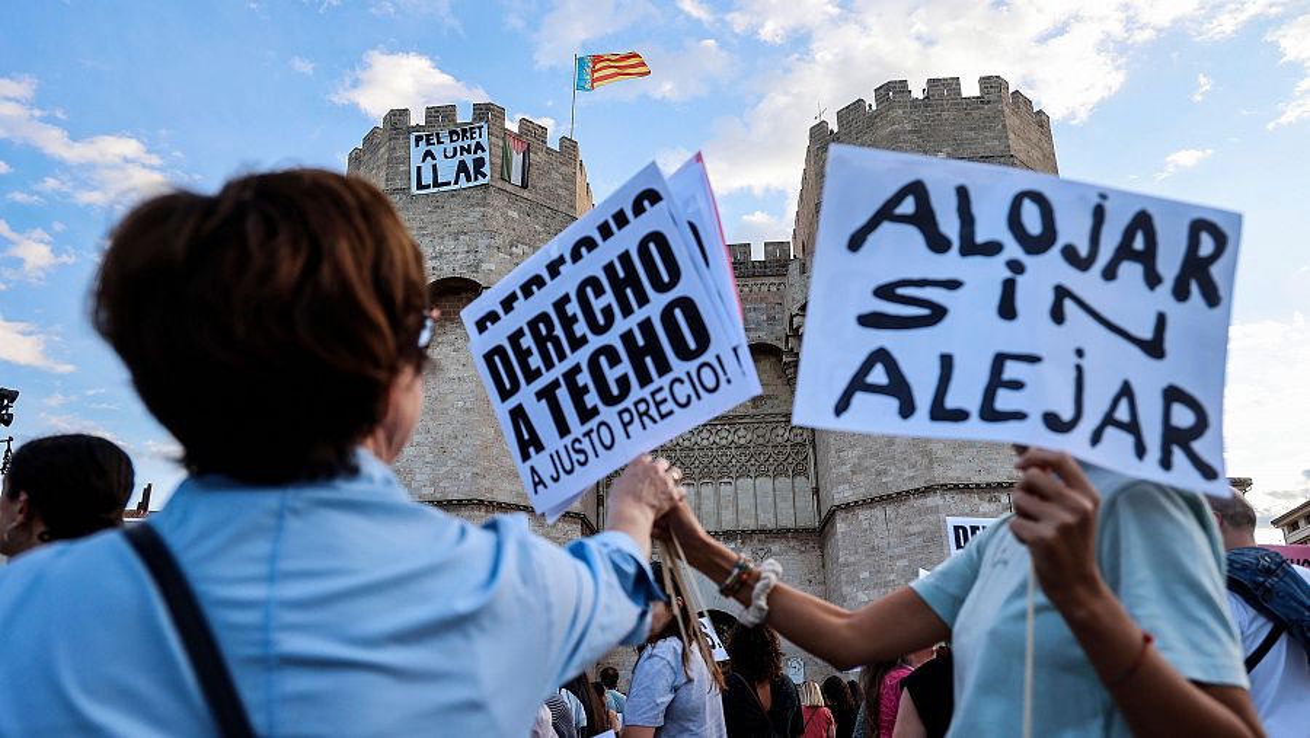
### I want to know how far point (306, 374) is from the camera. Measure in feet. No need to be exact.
6 feet

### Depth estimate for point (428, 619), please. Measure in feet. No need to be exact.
6 feet

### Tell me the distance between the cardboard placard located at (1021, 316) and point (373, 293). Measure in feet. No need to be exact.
3 feet

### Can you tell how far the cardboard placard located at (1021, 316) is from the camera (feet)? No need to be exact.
7 feet

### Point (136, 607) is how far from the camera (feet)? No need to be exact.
6 feet

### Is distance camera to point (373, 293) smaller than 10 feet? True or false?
True

